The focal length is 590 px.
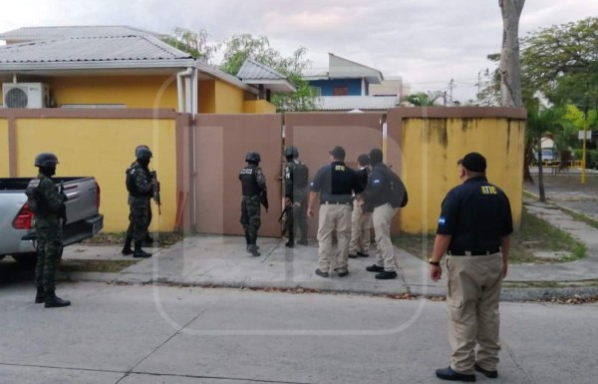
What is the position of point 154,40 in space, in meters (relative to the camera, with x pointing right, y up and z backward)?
(-3.75, 3.95, -15.38)

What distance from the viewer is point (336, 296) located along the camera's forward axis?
24.3 ft

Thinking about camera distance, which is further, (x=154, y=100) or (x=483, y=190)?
(x=154, y=100)

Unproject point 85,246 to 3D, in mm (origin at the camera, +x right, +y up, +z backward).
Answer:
(-3696, -948, -10203)

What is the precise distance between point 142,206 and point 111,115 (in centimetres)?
273

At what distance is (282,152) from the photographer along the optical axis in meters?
10.6

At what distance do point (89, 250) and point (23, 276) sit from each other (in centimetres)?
151

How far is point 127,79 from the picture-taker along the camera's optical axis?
13.7 metres

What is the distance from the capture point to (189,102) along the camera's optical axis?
12.6 m

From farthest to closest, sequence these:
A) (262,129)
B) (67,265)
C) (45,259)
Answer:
1. (262,129)
2. (67,265)
3. (45,259)

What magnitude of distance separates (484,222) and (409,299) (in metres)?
2.88

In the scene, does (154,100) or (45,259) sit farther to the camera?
(154,100)

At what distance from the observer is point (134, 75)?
13.5 meters

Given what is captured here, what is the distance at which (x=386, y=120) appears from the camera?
10.5m

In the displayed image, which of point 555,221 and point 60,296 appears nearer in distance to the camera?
point 60,296

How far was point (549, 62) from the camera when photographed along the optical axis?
2569 centimetres

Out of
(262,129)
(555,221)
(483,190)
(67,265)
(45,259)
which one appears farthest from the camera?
(555,221)

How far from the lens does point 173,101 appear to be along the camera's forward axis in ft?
44.0

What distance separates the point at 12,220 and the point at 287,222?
435cm

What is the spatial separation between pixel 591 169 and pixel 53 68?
3562cm

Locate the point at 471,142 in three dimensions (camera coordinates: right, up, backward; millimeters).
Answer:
(3056, 881, -10430)

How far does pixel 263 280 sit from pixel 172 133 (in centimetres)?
421

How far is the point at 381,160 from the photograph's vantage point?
8.34 m
